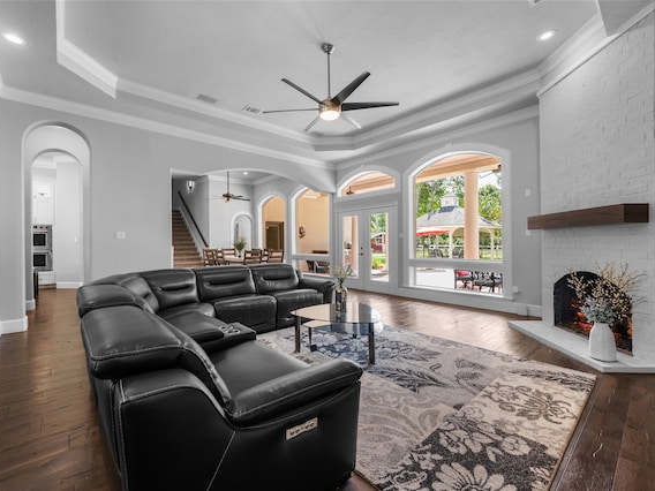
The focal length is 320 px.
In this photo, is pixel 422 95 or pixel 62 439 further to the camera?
pixel 422 95

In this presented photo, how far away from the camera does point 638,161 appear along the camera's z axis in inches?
127

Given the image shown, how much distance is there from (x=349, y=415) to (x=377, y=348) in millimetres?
2129

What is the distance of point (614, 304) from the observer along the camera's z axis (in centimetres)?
331

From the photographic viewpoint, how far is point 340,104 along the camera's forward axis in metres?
3.92

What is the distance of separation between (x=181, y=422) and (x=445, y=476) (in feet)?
4.59

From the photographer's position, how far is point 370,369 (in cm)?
304

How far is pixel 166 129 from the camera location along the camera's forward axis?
559 cm

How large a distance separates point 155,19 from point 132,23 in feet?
0.95

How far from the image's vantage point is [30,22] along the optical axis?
293 cm

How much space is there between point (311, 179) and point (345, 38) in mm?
4466

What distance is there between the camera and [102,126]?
4.95 meters

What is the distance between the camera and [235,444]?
118cm

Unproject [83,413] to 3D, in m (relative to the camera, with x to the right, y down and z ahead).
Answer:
(-1.75, 1.20, 2.31)

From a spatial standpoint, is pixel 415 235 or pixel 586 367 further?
pixel 415 235

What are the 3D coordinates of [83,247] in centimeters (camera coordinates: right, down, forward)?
(-543, 4, 715)

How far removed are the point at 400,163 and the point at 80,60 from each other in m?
5.66

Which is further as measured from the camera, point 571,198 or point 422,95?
point 422,95

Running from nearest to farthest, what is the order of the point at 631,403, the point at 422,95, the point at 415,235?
the point at 631,403 < the point at 422,95 < the point at 415,235

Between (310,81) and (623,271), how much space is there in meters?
4.45

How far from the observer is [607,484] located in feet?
5.39

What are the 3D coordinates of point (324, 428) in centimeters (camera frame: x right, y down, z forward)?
(-1, 81, 144)

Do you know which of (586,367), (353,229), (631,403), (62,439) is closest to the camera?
(62,439)
